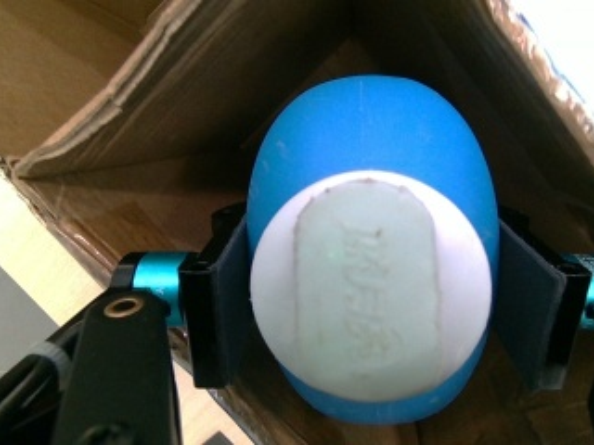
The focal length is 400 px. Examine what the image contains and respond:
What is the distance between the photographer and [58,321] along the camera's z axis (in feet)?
1.083

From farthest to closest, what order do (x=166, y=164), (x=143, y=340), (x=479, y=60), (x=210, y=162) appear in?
1. (x=210, y=162)
2. (x=166, y=164)
3. (x=479, y=60)
4. (x=143, y=340)

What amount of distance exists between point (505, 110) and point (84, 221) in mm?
96

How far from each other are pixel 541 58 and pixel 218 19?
67 mm

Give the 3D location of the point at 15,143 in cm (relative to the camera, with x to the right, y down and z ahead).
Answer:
(-6.4, -1.8, 9.8)

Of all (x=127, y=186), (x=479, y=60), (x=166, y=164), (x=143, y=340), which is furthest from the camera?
(x=166, y=164)

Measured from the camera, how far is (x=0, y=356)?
1276 mm

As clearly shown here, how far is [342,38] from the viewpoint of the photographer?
207 millimetres

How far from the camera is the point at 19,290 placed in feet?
4.006

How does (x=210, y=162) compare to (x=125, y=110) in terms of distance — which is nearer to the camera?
(x=125, y=110)

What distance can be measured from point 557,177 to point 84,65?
0.536 feet

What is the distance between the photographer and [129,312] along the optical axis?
0.070 meters

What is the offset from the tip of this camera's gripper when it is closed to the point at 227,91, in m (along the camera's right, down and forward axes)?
(-0.043, -0.053, 0.029)

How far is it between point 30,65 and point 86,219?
0.062 metres

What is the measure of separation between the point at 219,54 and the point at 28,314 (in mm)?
1387

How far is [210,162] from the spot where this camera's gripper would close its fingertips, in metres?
0.099

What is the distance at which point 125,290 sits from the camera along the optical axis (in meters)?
0.076

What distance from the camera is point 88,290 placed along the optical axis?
317mm

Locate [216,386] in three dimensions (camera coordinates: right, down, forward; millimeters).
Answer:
(-15, 31, 78)

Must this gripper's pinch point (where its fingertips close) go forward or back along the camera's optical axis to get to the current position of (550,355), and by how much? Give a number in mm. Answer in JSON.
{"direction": "back", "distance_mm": 41}

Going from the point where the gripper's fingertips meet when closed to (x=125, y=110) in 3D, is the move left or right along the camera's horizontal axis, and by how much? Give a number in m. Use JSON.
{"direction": "left", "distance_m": 0.056}

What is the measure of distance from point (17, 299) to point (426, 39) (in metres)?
1.420

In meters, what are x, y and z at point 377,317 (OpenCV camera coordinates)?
(0.014, 0.016, 0.068)

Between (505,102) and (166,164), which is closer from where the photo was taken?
(505,102)

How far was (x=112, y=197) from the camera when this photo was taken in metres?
0.110

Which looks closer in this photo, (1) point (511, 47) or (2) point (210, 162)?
(1) point (511, 47)

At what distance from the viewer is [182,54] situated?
91 mm
